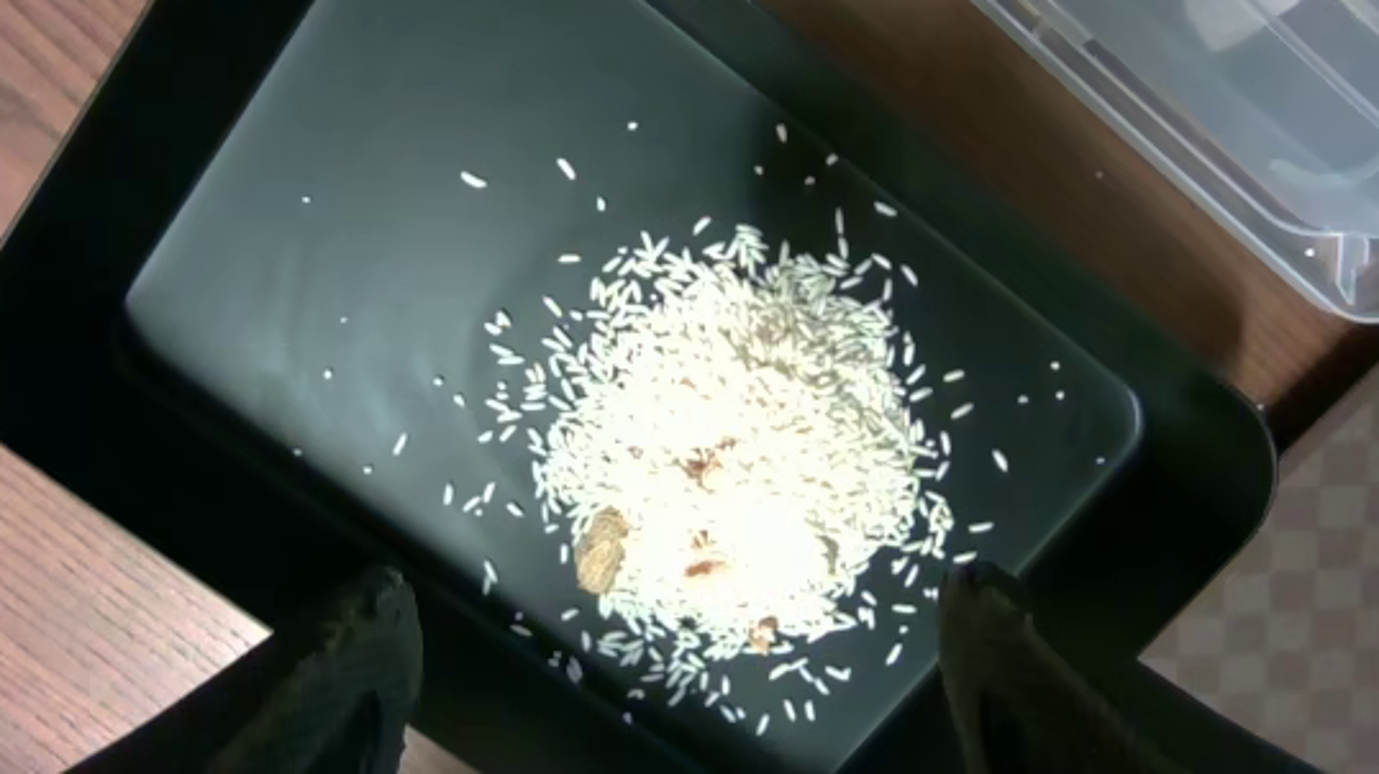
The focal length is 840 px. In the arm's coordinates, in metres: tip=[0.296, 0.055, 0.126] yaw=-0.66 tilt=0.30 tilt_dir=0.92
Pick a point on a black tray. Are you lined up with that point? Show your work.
Black tray: at (155, 401)
Going straight down, the gripper lands at: (667, 366)
Gap right in the picture ≈ -0.144 m
Gap up in the picture ≈ -0.014 m
Picture right, in the arm's axes = (cos(yaw), sin(yaw)) = (cos(-0.66), sin(-0.66)) = (0.790, -0.613)
Picture up, in the arm's axes = (-sin(yaw), cos(yaw)) = (0.613, 0.790)
Move = gap right × picture right + gap up × picture up = -0.144 × (0.790, -0.613) + (-0.014) × (0.613, 0.790) = (-0.122, 0.077) m
Goal = tip + move = (0.296, 0.055) + (-0.122, 0.077) = (0.174, 0.132) m
Length of the move = √((-0.122)² + 0.077²) = 0.144 m
Lined up (within 0.02 m)? 0.144 ≥ 0.02, so no
